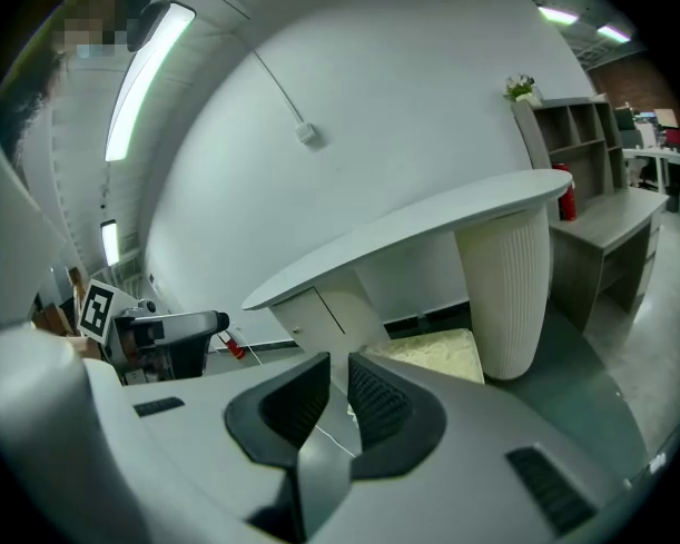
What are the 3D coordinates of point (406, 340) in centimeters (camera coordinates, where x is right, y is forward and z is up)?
(21.1, 48.8, -21.7)

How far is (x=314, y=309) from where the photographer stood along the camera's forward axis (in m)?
0.569

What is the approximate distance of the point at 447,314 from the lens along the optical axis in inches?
39.90

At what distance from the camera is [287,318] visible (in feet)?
1.839

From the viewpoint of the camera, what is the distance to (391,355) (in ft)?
1.514

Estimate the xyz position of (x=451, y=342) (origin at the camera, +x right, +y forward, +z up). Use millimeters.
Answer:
(305, 392, -191)

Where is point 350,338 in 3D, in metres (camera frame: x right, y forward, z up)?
(0.041, 0.644, -0.268)

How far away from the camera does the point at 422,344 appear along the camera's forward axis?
1.442ft

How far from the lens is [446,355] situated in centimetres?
36.4

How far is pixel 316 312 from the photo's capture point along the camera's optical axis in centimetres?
57.3

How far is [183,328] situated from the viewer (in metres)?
0.135

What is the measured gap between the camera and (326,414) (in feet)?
2.585
